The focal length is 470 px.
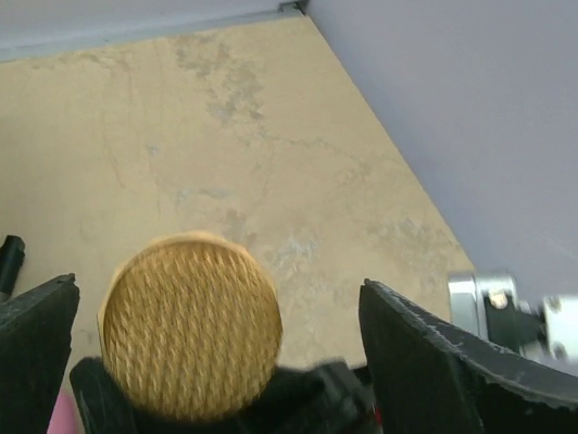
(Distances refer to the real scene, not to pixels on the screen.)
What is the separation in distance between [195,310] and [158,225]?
0.42 meters

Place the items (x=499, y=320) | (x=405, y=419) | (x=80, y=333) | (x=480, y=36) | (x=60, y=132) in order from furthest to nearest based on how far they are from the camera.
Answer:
(x=480, y=36), (x=60, y=132), (x=80, y=333), (x=499, y=320), (x=405, y=419)

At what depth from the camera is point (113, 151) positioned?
545 millimetres

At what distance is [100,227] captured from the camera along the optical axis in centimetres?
49.8

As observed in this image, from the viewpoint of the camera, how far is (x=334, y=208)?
0.61m

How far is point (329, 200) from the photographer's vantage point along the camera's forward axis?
0.61m

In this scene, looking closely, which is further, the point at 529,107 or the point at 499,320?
the point at 529,107

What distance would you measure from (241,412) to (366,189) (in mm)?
520

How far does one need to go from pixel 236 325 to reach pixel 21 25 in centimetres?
61.3

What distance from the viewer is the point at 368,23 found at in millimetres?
709

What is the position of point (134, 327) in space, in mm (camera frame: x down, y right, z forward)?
(28, -39, 116)

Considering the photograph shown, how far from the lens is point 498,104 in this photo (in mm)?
586

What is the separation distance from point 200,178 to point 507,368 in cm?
51.0

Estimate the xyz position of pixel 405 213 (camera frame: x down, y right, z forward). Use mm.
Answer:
(-4, 155, 645)

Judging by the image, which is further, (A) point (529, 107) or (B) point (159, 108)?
(B) point (159, 108)

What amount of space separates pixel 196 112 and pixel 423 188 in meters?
0.33

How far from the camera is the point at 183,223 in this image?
533 mm

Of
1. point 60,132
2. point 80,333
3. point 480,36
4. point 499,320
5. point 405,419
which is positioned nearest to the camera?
point 405,419

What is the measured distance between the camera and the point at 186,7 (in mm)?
673

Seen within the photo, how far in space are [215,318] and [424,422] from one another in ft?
0.17

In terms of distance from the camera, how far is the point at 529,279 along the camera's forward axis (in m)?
0.62

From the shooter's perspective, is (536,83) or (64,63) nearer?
(536,83)

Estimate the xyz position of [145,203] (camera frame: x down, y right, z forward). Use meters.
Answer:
(-0.015, -0.167, 0.528)
